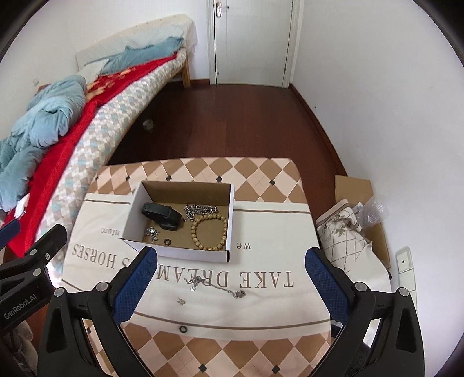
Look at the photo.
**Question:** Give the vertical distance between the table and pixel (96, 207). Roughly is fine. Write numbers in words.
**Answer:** Zero millimetres

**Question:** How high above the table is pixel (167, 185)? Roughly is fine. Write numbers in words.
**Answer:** Fifty-nine millimetres

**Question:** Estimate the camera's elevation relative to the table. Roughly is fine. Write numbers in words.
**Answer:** Three hundred fifteen millimetres

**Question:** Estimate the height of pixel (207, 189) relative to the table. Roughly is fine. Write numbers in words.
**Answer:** Fifty-three millimetres

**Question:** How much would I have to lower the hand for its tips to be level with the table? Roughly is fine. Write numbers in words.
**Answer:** One hundred eighty-seven millimetres

